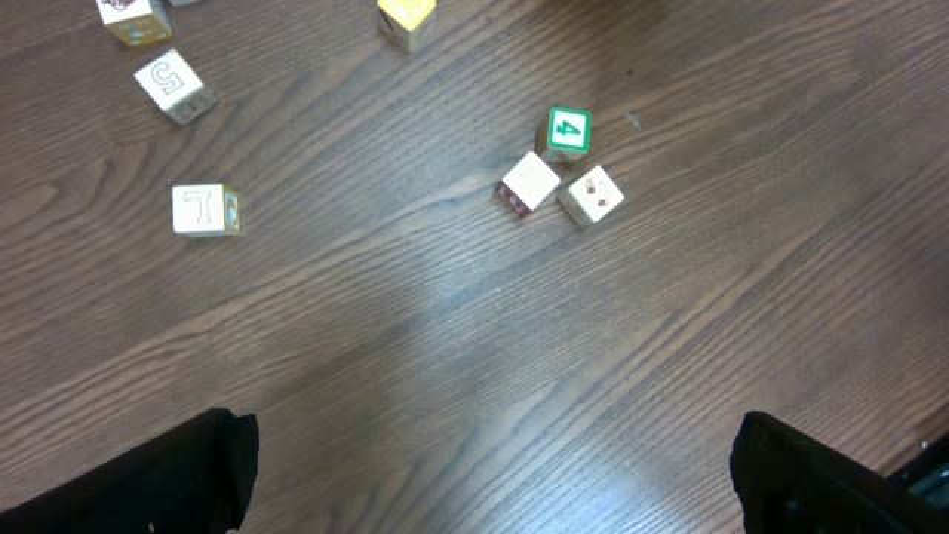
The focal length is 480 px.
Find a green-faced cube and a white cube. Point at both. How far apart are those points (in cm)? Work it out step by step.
Green-faced cube: at (568, 123), depth ≈ 33.6 cm
White cube: at (175, 89), depth ≈ 30.2 cm
Difference across the image ≈ 25.5 cm
Depth difference = 33.6 − 30.2 = 3.4 cm
Straight-line distance = √(difference across the image² + depth difference²) = √(25.5² + 3.4²) = 25.7 cm
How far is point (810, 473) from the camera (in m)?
0.071
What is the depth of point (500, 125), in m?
0.361
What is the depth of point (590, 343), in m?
0.362
